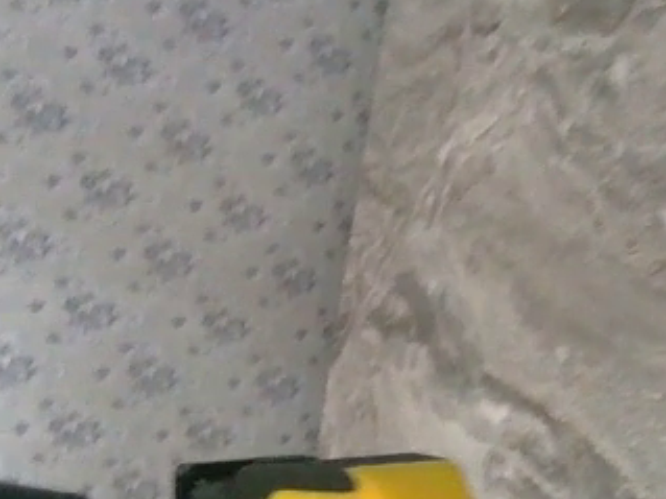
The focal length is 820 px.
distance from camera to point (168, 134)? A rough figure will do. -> I'd estimate 81 centimetres.
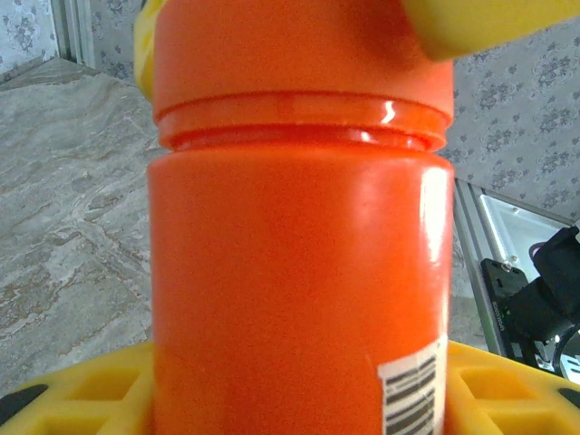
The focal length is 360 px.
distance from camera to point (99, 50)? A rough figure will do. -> I'd estimate 64 centimetres.
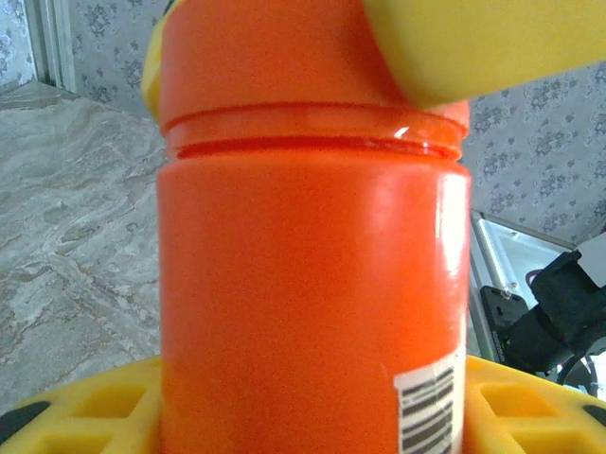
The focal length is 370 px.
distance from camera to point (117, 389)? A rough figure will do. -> I'd estimate 7 centimetres.
